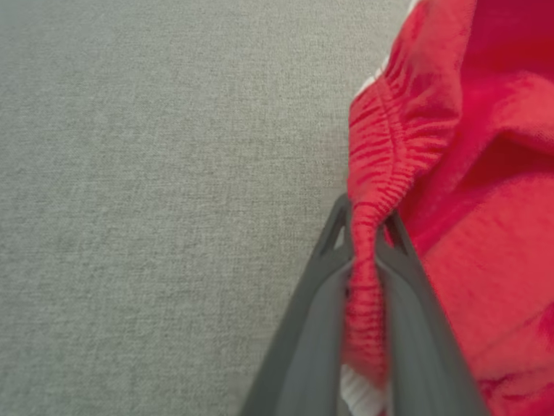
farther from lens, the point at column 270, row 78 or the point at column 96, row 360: the point at column 270, row 78
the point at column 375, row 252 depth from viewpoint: 8.0 cm
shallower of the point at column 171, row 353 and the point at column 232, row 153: the point at column 171, row 353
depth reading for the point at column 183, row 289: 14.4 cm
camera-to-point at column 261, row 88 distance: 20.3 cm
